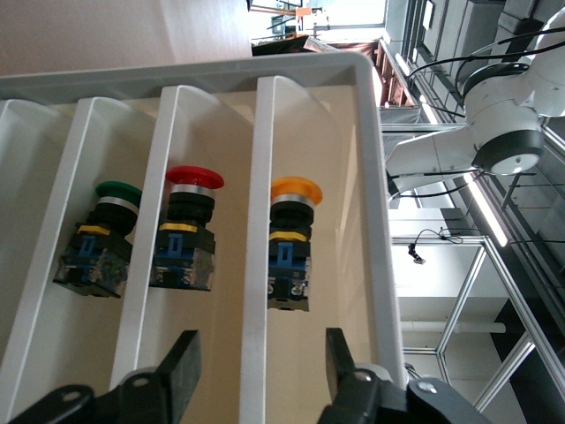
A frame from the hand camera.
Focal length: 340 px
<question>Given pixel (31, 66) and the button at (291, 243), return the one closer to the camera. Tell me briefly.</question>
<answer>Going with the button at (291, 243).</answer>
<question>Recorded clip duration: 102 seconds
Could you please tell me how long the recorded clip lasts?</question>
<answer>102 seconds</answer>
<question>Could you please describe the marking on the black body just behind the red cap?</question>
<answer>A yellow stripe</answer>
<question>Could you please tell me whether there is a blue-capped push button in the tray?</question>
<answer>No, there isn't.</answer>
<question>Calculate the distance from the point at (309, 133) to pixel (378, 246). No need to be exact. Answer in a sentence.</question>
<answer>They're about 12 cm apart.</answer>
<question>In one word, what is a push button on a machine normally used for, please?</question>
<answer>Control</answer>
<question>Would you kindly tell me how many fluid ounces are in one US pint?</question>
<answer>There are 16 US fluid ounces in one US pint.</answer>
